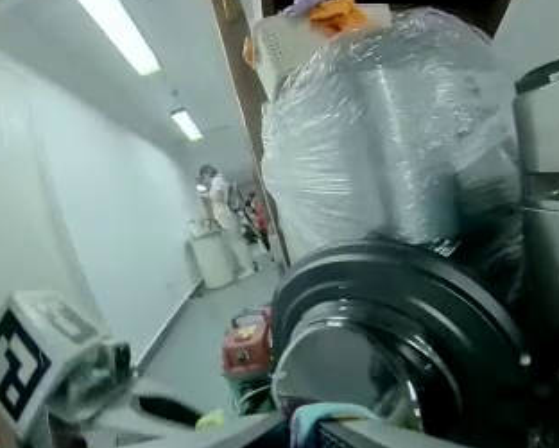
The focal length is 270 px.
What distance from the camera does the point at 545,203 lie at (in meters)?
0.226

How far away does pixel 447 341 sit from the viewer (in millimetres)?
268

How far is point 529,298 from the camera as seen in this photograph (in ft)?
0.837

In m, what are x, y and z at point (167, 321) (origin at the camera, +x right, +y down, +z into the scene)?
(-1.057, 0.865, 2.328)

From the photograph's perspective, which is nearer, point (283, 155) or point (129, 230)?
point (283, 155)

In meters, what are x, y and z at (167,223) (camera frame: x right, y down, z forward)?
(-1.346, -0.041, 3.227)

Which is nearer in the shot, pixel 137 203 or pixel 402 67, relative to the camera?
pixel 402 67

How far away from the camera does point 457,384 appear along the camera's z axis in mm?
252

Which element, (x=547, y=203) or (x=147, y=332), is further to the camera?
(x=147, y=332)

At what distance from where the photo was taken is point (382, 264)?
323 mm

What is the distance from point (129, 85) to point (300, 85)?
3029 mm

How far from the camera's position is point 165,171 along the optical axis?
3.792m

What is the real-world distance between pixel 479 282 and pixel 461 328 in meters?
0.060

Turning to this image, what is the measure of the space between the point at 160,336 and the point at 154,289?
0.449m

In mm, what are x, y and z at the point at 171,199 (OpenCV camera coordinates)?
(-1456, -355, 3642)

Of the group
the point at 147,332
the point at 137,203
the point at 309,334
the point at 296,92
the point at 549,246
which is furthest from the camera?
the point at 137,203

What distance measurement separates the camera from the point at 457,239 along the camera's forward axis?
0.402 metres

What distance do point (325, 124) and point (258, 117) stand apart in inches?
35.49

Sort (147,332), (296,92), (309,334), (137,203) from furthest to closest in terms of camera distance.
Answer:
(137,203) → (147,332) → (296,92) → (309,334)

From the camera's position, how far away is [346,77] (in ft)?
1.401

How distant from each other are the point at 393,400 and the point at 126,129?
3276 millimetres

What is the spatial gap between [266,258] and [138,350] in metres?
2.175

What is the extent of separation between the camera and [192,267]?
3.610 metres
